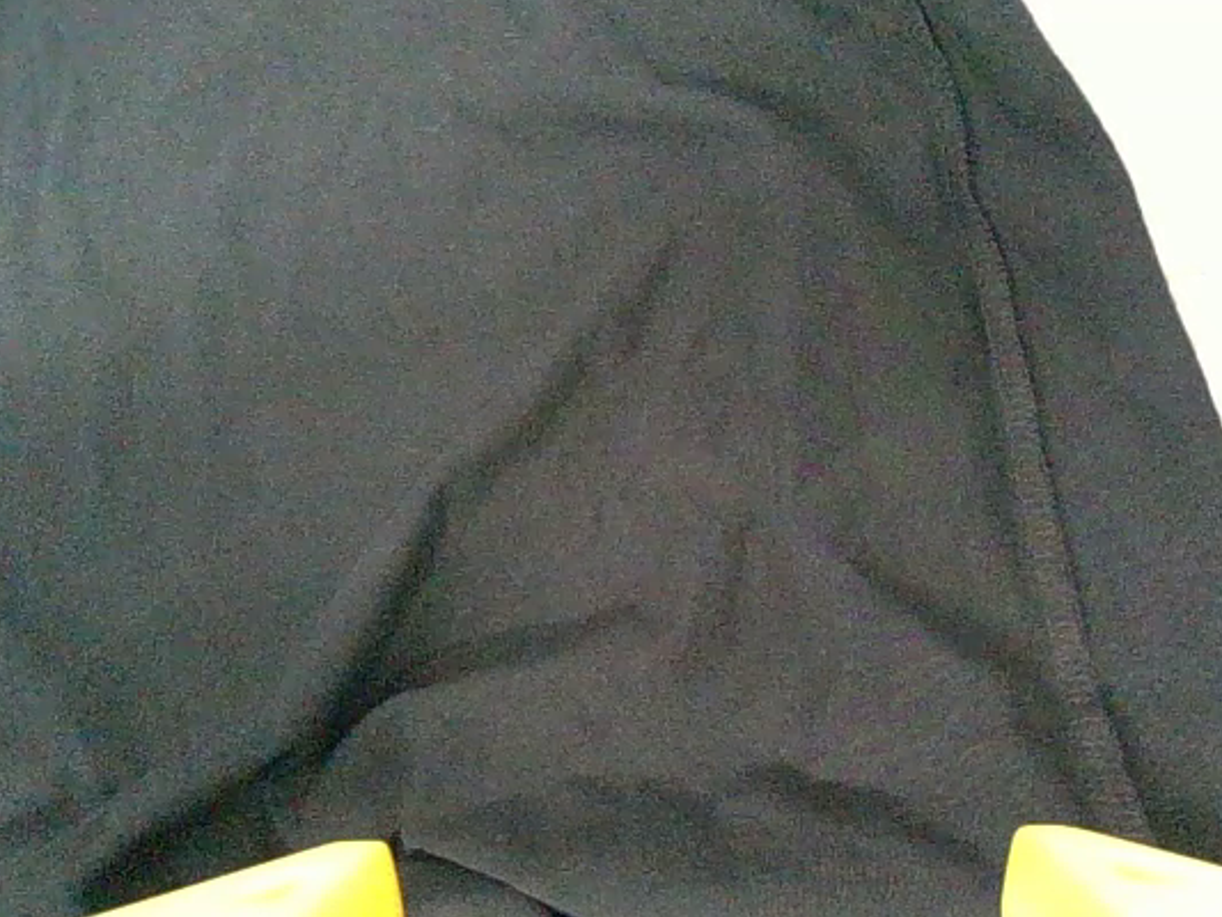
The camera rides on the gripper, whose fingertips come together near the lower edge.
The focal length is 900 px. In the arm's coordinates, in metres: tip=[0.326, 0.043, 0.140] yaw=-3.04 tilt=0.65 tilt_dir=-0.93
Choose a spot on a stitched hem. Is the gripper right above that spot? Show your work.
Stitched hem: at (1032, 537)
Going straight down, the gripper lands at: (895, 739)
Gap right in the picture: about 0.033 m
Gap up in the picture: about 0.045 m
Picture right, in the arm's axes = (cos(yaw), sin(yaw)) = (cos(-3.04), sin(-3.04)) = (-0.995, -0.101)
Picture up, in the arm's axes = (-sin(yaw), cos(yaw)) = (0.101, -0.995)
Move = gap right * picture right + gap up * picture up = 0.033 * (-0.995, -0.101) + 0.045 * (0.101, -0.995) = (-0.028, -0.048) m
Target = tip + move = (0.326, 0.043) + (-0.028, -0.048) = (0.298, -0.005) m
Distance to move = sqrt((-0.028)^2 + (-0.048)^2) = 0.056 m
Lined up (within 0.02 m)? 0.056 >= 0.02, so no
